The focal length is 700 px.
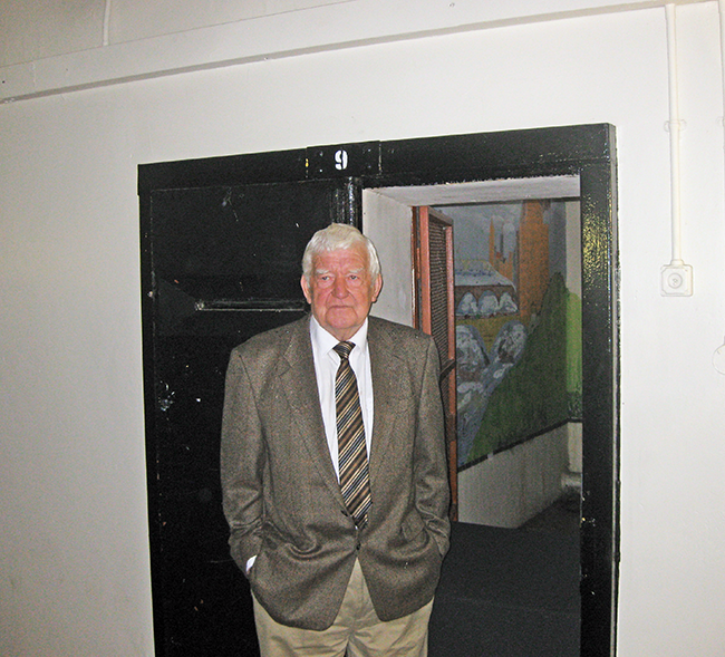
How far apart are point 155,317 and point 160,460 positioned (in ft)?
1.85

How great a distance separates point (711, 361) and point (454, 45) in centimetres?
127

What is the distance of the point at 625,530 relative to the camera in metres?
2.14

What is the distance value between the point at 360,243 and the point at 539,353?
4883mm

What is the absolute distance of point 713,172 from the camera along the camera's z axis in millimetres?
1994

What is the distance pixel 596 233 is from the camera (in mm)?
2094

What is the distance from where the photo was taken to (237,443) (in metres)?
2.01

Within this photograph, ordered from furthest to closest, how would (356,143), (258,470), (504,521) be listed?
(504,521), (356,143), (258,470)

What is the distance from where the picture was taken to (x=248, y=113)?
2.61m

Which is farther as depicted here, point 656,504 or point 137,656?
point 137,656

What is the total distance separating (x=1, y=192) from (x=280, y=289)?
153cm

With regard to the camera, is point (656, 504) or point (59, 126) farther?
point (59, 126)

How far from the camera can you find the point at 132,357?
284 cm

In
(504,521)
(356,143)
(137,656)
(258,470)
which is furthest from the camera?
(504,521)

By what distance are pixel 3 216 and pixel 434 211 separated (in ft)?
6.54

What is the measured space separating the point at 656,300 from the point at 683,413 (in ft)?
1.12

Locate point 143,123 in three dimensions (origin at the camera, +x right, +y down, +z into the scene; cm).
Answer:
(-88, -82, 279)

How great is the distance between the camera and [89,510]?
9.75 ft

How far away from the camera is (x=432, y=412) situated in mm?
2051

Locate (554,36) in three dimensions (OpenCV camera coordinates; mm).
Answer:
(594, -903, 2156)

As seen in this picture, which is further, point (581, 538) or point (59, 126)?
point (59, 126)

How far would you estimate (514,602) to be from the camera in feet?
8.42

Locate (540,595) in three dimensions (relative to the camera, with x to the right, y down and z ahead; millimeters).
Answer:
(674, 1010, 2645)
